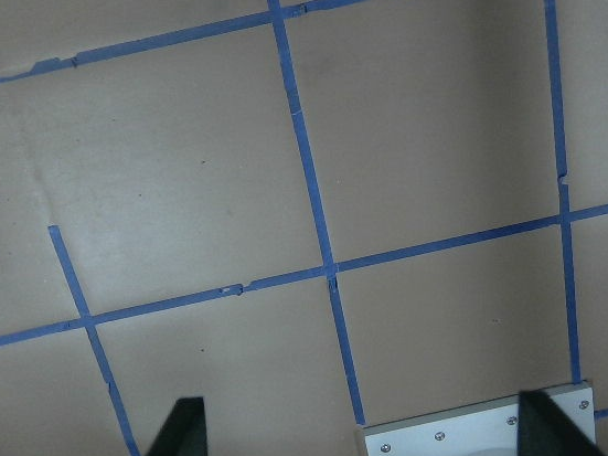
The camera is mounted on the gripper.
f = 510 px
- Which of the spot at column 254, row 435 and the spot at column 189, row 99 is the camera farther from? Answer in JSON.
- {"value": "spot at column 254, row 435"}
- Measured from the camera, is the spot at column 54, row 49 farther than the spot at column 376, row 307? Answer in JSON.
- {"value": false}
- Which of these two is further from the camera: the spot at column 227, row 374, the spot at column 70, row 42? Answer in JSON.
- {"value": "spot at column 227, row 374"}
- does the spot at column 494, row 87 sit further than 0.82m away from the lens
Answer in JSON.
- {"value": false}
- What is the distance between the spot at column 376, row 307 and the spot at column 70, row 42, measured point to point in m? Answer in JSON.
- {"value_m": 0.372}
